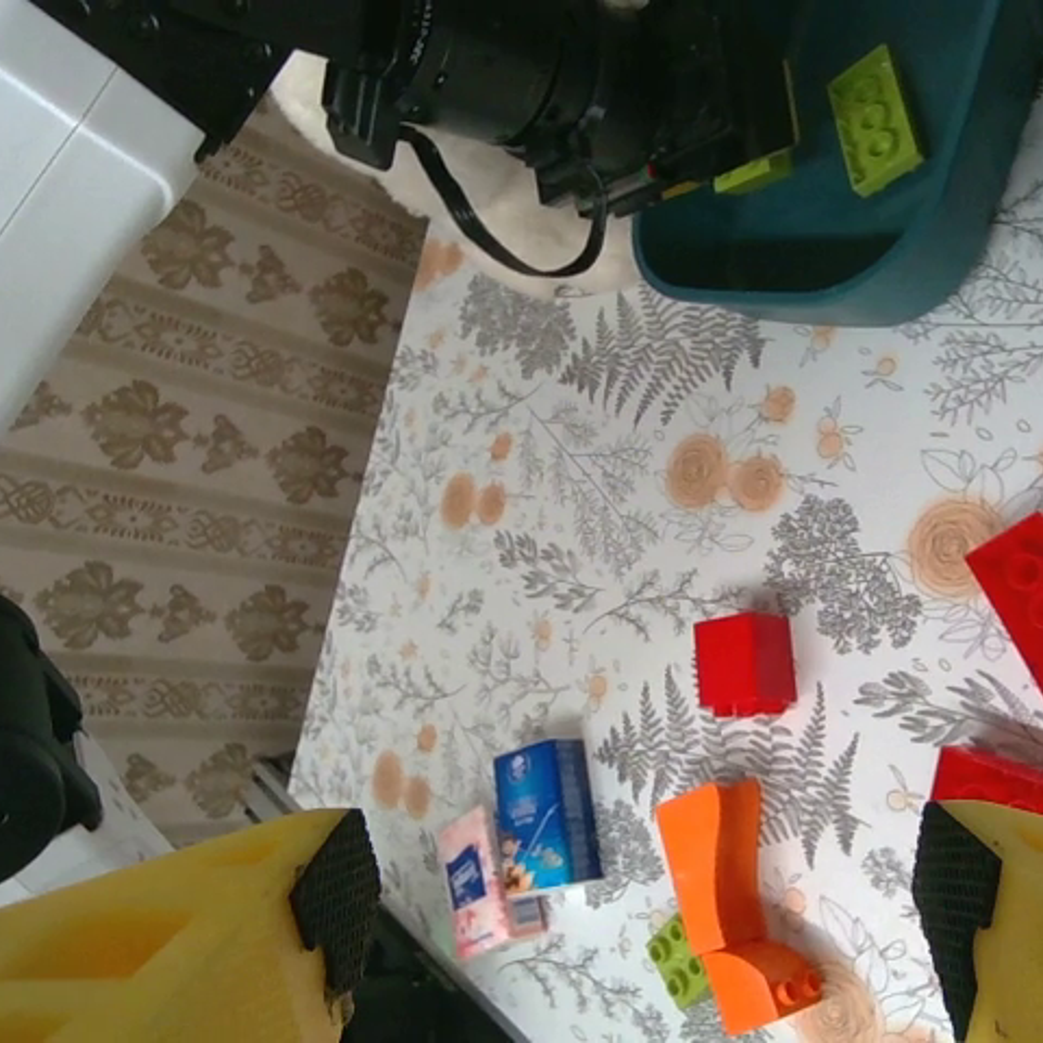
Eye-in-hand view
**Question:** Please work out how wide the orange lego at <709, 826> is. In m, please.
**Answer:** I'd put it at 0.039 m.

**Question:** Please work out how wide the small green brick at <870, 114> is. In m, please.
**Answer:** I'd put it at 0.031 m.

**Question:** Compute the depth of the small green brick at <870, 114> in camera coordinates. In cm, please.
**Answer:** I'd estimate 38.6 cm.

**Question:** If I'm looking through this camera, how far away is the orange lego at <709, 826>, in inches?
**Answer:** About 14.3 in from the camera.

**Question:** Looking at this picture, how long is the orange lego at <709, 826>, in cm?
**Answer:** Around 6.6 cm long.

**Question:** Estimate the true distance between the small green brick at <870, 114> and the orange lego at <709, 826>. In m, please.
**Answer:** Straight line: 0.327 m.

